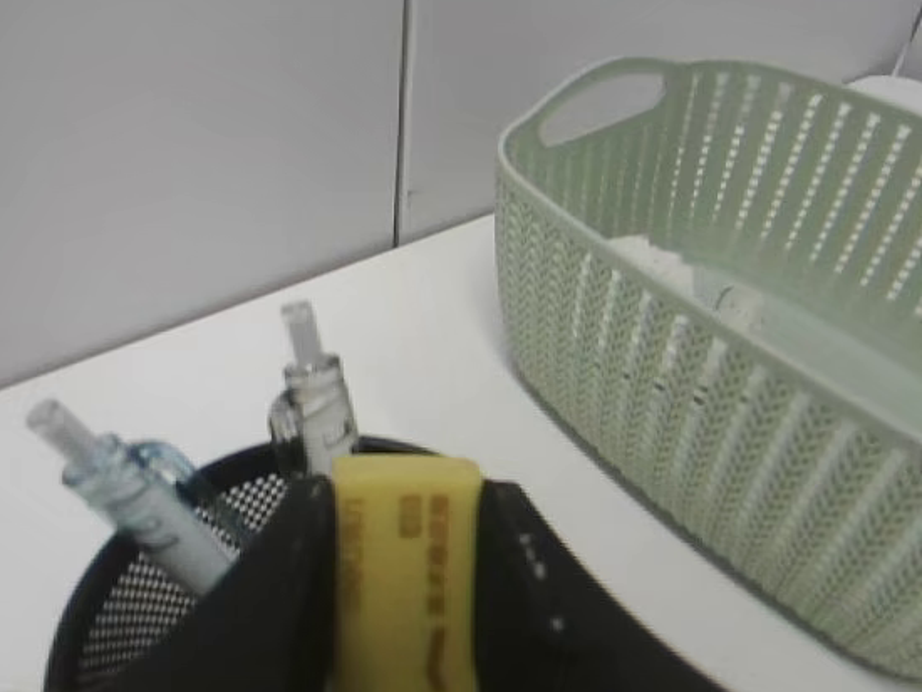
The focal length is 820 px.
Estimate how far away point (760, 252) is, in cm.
34.7
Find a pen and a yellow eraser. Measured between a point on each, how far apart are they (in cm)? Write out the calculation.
Pen: at (119, 485), depth ≈ 12.5 cm
Yellow eraser: at (406, 508), depth ≈ 10.4 cm
Gap in the image plane ≈ 4.3 cm
Depth gap = 12.5 - 10.4 = 2.1 cm
Distance = √(gap in the image plane² + depth gap²) = √(4.3² + 2.1²) = 4.8 cm
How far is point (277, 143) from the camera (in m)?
0.303
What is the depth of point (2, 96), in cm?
24.0
